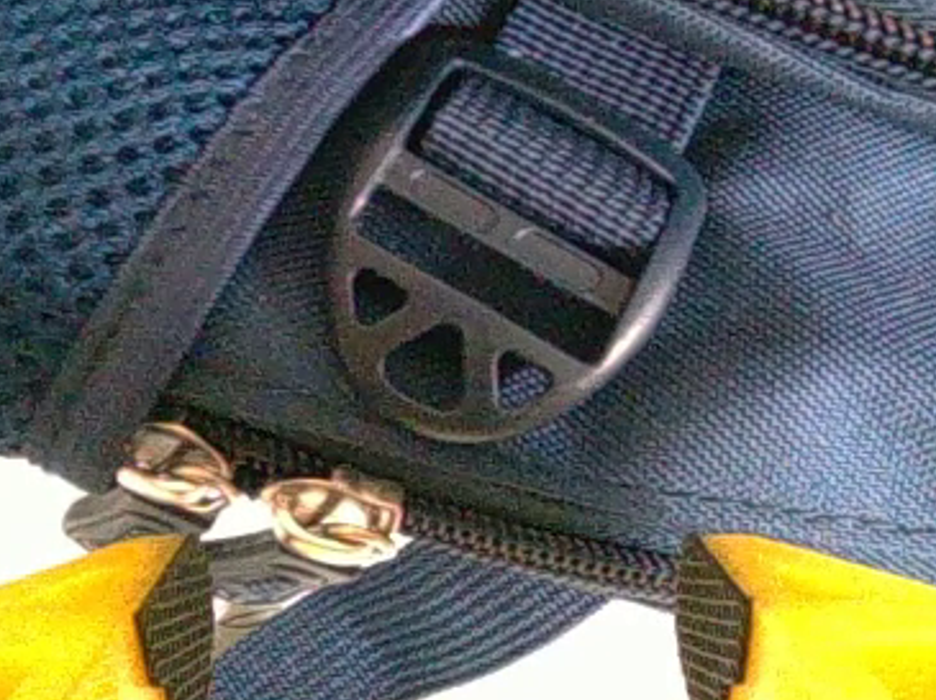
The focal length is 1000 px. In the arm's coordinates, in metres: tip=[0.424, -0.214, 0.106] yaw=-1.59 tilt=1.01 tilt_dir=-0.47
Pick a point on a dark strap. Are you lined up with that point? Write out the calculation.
Dark strap: pixel (434, 619)
Spot straight below the gripper: (327, 595)
Error right in the picture ≈ 0.023 m
Error up in the picture ≈ -0.003 m
Picture right, in the arm's axes = (cos(yaw), sin(yaw)) = (cos(-1.59), sin(-1.59)) = (-0.019, -1.000)
Picture up, in the arm's axes = (-sin(yaw), cos(yaw)) = (1.000, -0.019)
Move = error right · picture right + error up · picture up = 0.023 · (-0.019, -1.000) + (-0.003) · (1.000, -0.019) = (-0.003, -0.023) m
Target = tip + move = (0.424, -0.214) + (-0.003, -0.023) = (0.421, -0.237) m
Distance to move = √((-0.003)² + (-0.023)²) = 0.023 m
Lined up (within 0.02 m)? 0.023 ≥ 0.02, so no
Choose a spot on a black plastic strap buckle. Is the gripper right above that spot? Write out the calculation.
Black plastic strap buckle: pixel (480, 324)
Spot straight below the gripper: (327, 595)
Error right in the picture ≈ 0.007 m
Error up in the picture ≈ 0.028 m
Picture right, in the arm's axes = (cos(yaw), sin(yaw)) = (cos(-1.59), sin(-1.59)) = (-0.019, -1.000)
Picture up, in the arm's axes = (-sin(yaw), cos(yaw)) = (1.000, -0.019)
Move = error right · picture right + error up · picture up = 0.007 · (-0.019, -1.000) + 0.028 · (1.000, -0.019) = (0.028, -0.008) m
Target = tip + move = (0.424, -0.214) + (0.028, -0.008) = (0.452, -0.222) m
Distance to move = √(0.028² + (-0.008)²) = 0.029 m
Lined up (within 0.02 m)? 0.029 ≥ 0.02, so no
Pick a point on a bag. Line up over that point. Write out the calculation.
Bag: pixel (601, 75)
Spot straight below the gripper: (327, 595)
Error right in the picture ≈ 0.017 m
Error up in the picture ≈ 0.056 m
Picture right, in the arm's axes = (cos(yaw), sin(yaw)) = (cos(-1.59), sin(-1.59)) = (-0.019, -1.000)
Picture up, in the arm's axes = (-sin(yaw), cos(yaw)) = (1.000, -0.019)
Move = error right · picture right + error up · picture up = 0.017 · (-0.019, -1.000) + 0.056 · (1.000, -0.019) = (0.056, -0.018) m
Target = tip + move = (0.424, -0.214) + (0.056, -0.018) = (0.480, -0.232) m
Distance to move = √(0.056² + (-0.018)²) = 0.059 m
Already lined up (within 0.02 m)? 0.059 ≥ 0.02, so no
